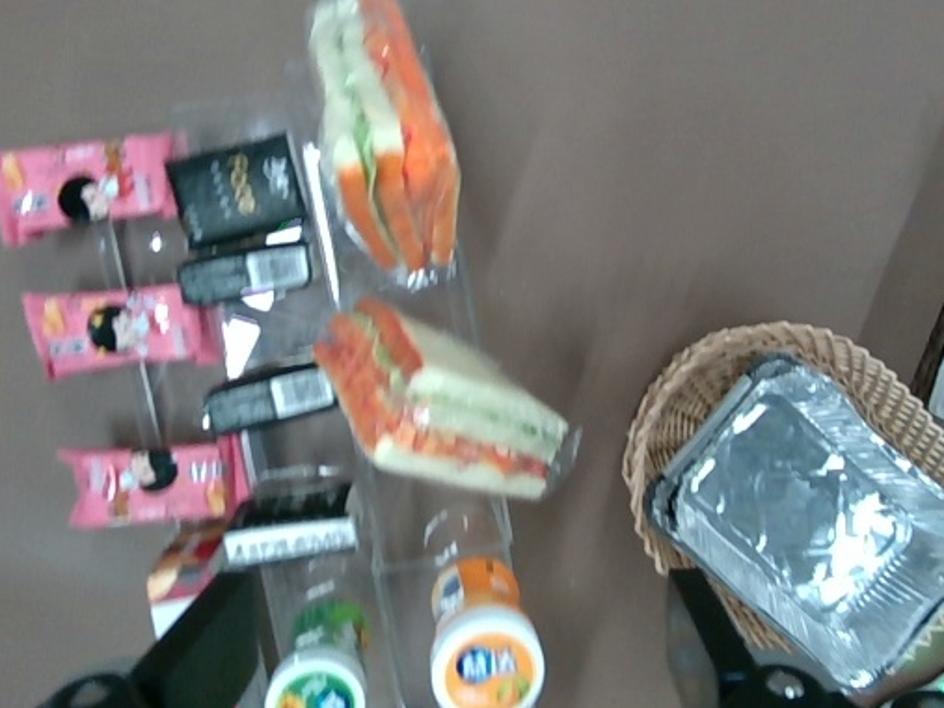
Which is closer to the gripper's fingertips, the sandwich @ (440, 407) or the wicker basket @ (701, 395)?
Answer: The sandwich
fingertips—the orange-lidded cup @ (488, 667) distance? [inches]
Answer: 8.4 inches
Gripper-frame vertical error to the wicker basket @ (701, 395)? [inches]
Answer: 1.7 inches down
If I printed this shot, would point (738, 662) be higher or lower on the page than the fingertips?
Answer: Lower
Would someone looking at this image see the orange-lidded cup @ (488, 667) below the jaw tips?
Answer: Yes
